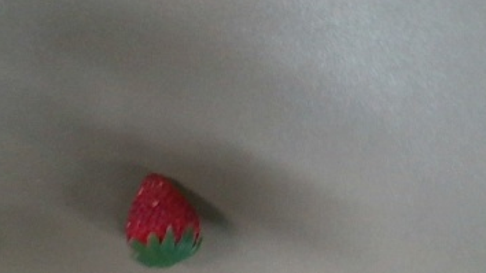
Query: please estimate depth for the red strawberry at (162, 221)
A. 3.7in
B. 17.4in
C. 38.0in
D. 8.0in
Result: D.
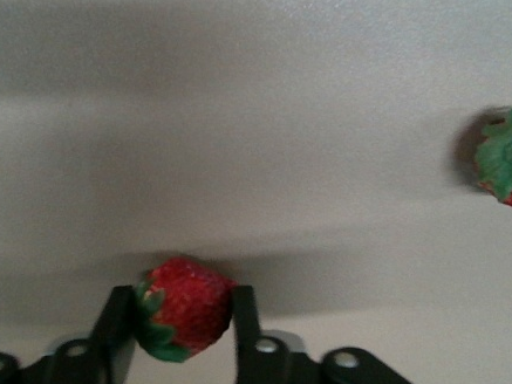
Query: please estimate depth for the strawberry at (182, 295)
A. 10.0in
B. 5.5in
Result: B.
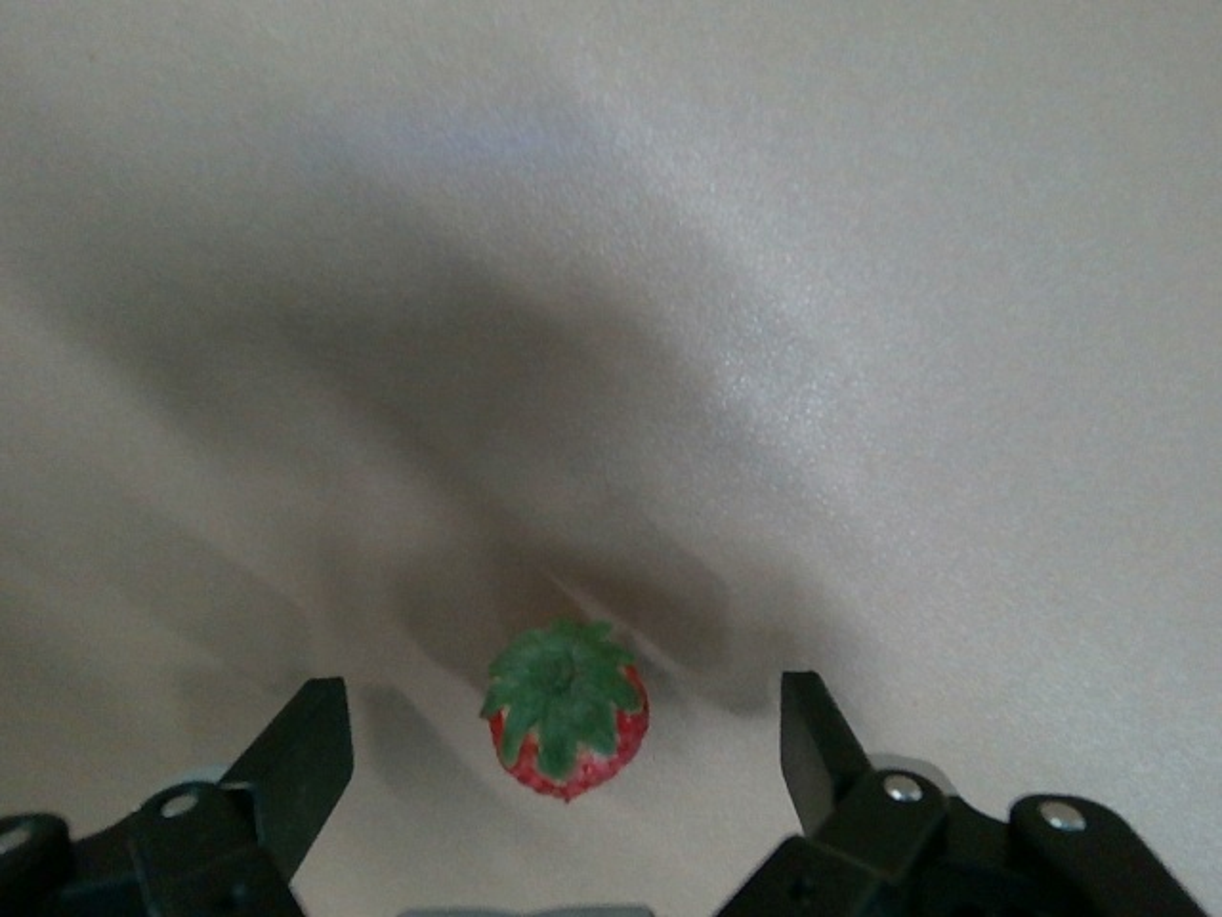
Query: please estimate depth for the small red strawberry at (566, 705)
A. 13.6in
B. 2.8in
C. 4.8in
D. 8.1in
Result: C.
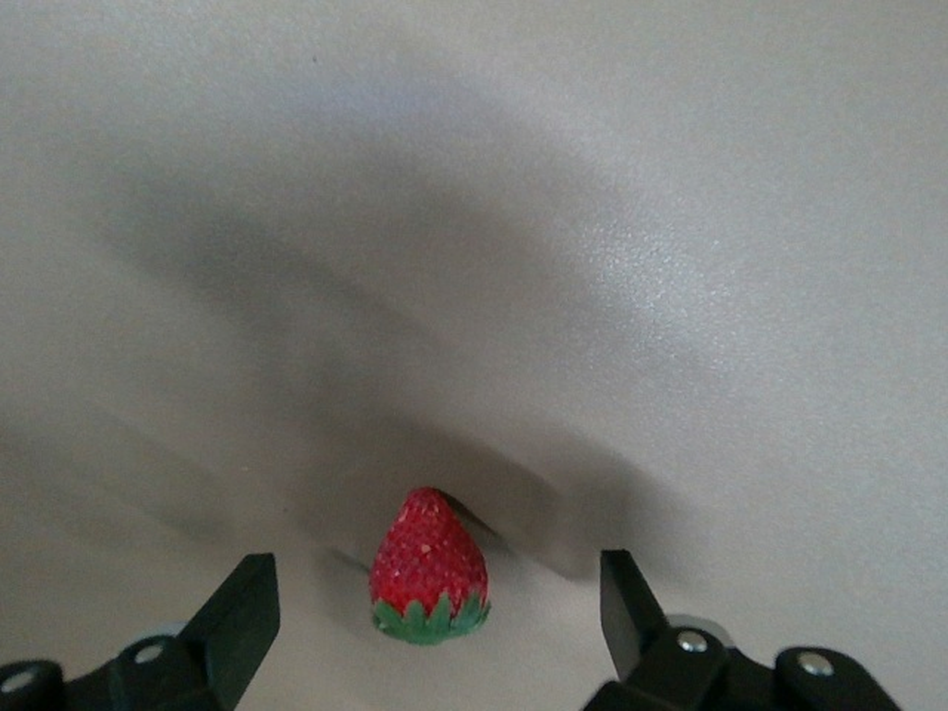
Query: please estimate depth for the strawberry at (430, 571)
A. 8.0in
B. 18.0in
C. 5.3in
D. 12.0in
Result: C.
